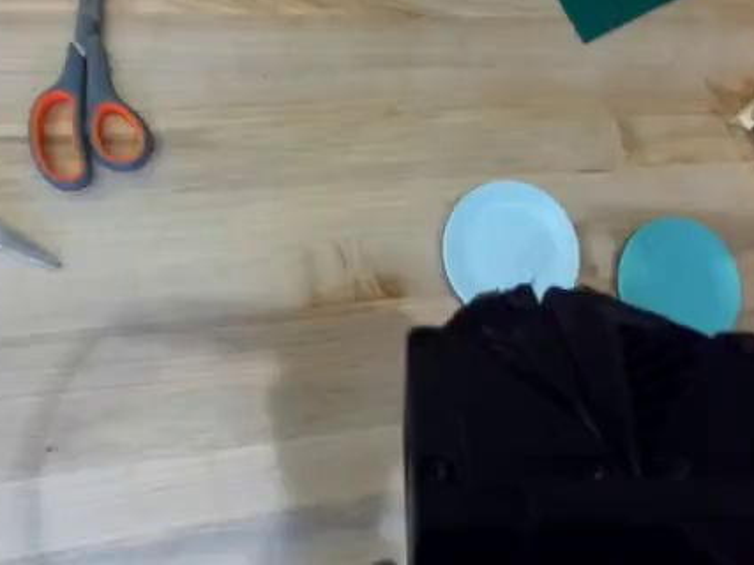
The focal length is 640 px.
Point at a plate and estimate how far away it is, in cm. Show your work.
Pixel: (509, 241)
Endpoints: (444, 245), (576, 235)
Size in pixels = sqrt((576 - 444)**2 + (245 - 235)**2) = 132 px
True size ~ 11.1 cm
Distance from the camera = focal length * true size / size in pixels = 640 * 11.1 / 132 = 53.8 cm
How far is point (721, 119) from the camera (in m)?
0.581
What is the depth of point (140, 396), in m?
0.438
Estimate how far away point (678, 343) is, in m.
0.160
